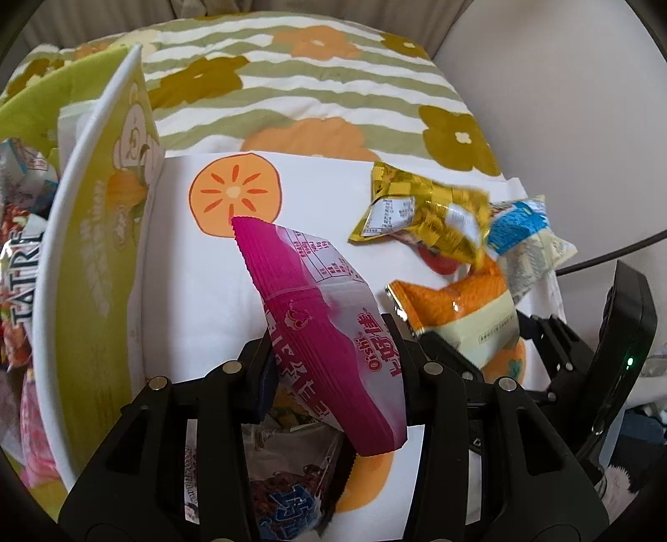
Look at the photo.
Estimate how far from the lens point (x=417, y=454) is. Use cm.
I'd estimate 16.6 centimetres.
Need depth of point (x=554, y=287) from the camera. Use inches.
Somewhere near 8.3 inches.
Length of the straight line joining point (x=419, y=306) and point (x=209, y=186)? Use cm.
Around 19.0 centimetres.
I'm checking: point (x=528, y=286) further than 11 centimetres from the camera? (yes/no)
Yes.
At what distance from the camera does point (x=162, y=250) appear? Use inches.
The depth is 6.6 inches.
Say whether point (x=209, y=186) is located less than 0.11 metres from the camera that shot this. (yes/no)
No.
